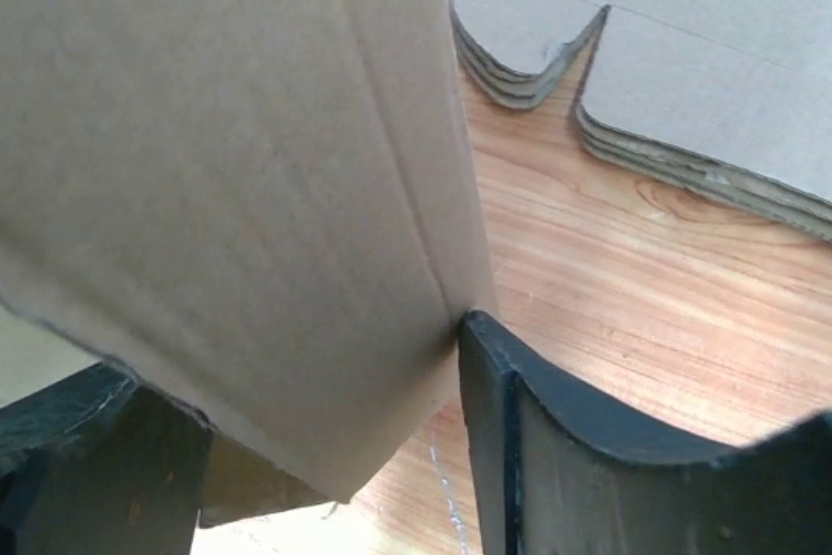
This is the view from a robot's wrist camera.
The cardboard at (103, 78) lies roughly 3.9 inches from the fingertips.
